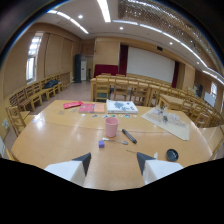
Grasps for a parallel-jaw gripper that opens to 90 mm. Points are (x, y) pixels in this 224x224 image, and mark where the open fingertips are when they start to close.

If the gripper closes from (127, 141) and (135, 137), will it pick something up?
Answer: Yes

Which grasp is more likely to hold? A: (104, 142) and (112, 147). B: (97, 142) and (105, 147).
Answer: B

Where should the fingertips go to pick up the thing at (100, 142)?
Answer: [[96, 145], [105, 145]]

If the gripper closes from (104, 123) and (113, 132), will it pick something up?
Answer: Yes

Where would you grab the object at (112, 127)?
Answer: [[103, 126], [118, 129]]

